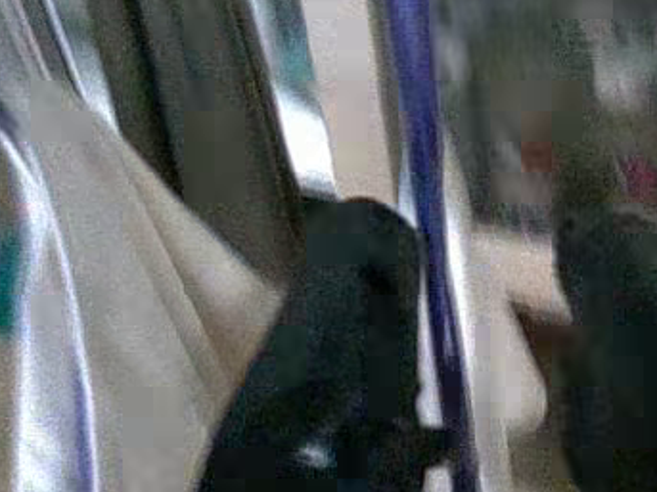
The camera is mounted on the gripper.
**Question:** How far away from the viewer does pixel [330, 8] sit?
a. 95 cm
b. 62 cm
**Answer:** b. 62 cm

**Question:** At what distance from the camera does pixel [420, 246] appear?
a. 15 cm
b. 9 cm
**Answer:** b. 9 cm

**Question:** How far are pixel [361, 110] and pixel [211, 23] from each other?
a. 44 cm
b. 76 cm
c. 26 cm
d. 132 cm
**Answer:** a. 44 cm

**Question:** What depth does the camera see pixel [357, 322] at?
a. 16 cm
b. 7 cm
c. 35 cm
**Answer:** b. 7 cm

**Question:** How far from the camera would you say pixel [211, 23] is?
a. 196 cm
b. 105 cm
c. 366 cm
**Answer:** b. 105 cm

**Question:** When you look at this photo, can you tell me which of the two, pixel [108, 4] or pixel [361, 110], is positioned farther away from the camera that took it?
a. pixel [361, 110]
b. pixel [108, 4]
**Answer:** b. pixel [108, 4]

